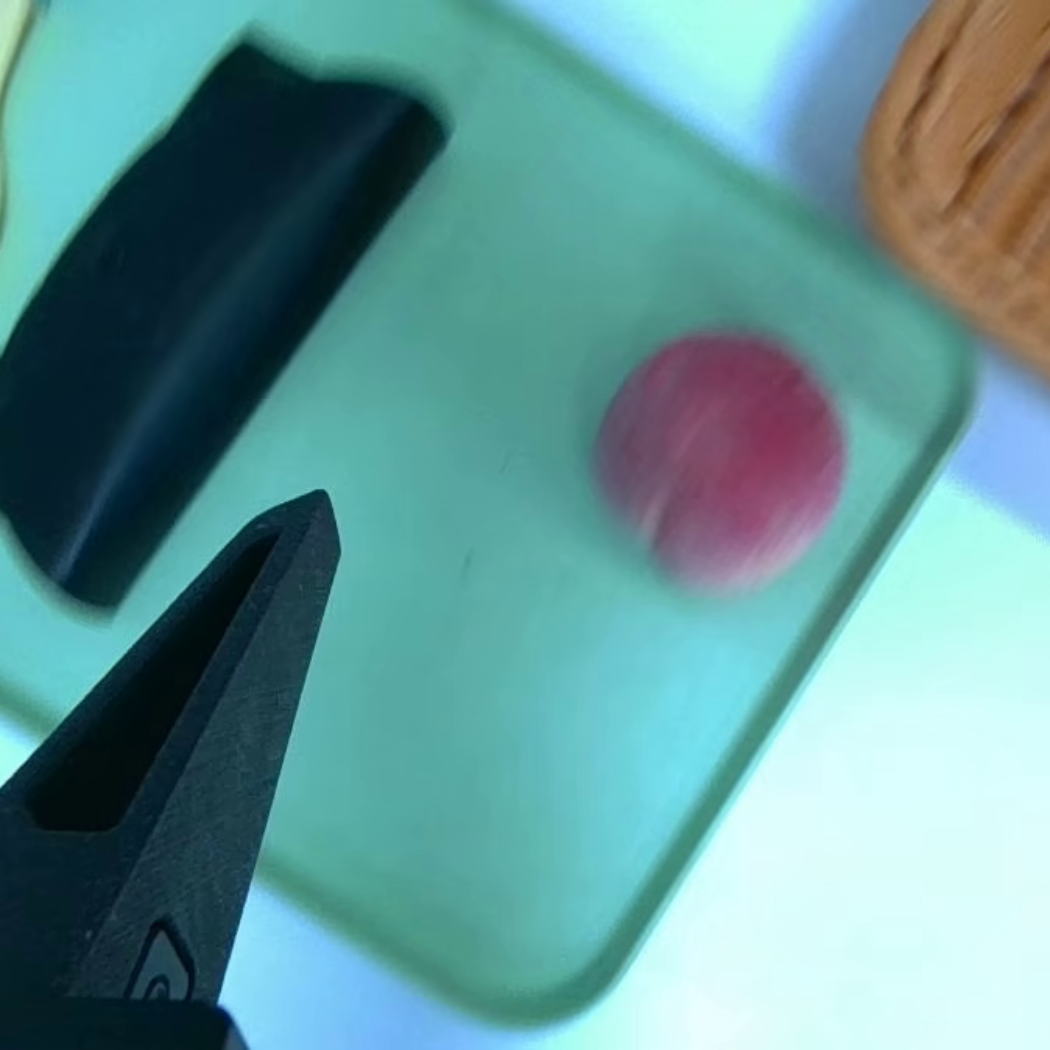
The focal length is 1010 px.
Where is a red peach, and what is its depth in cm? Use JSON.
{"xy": [723, 438], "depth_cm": 25.5}
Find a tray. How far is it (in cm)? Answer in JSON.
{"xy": [550, 698], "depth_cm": 31.6}
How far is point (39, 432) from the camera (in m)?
0.279
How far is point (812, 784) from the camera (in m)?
0.324
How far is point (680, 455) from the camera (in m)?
0.258
